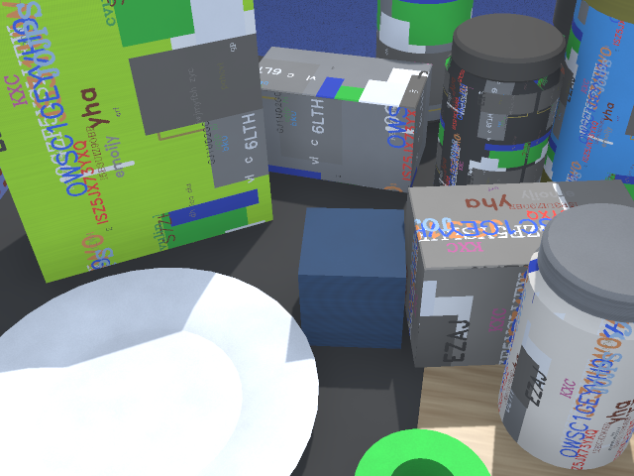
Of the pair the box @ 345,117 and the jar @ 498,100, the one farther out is the box.
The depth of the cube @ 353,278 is 369 millimeters.
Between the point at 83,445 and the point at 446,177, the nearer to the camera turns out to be the point at 83,445.
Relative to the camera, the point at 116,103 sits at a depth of 396 millimeters.
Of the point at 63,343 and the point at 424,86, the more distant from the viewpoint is the point at 424,86.
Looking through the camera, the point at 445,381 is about 384 millimeters away.
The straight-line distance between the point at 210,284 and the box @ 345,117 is 153 millimeters.
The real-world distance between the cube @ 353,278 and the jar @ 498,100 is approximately 134 millimeters.
